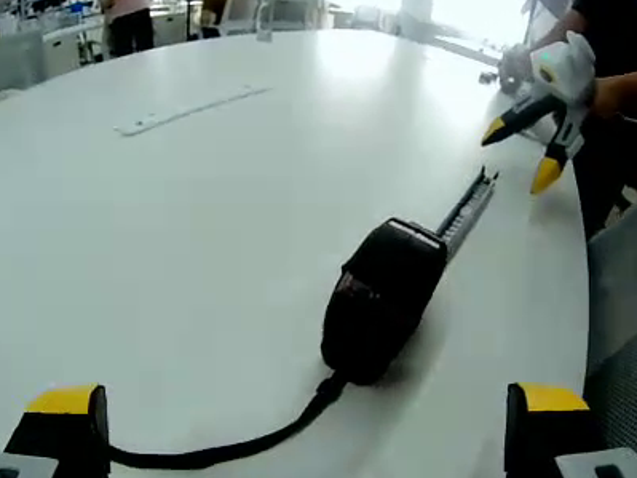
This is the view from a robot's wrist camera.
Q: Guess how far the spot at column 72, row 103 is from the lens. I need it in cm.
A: 50.6 cm
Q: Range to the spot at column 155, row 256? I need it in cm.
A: 25.0 cm
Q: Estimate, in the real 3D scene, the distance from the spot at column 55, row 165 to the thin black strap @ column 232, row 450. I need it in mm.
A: 401 mm
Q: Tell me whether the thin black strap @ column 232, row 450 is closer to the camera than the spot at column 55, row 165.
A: yes
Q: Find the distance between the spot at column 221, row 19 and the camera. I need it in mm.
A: 2563 mm
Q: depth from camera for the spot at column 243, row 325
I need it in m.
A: 0.216 m
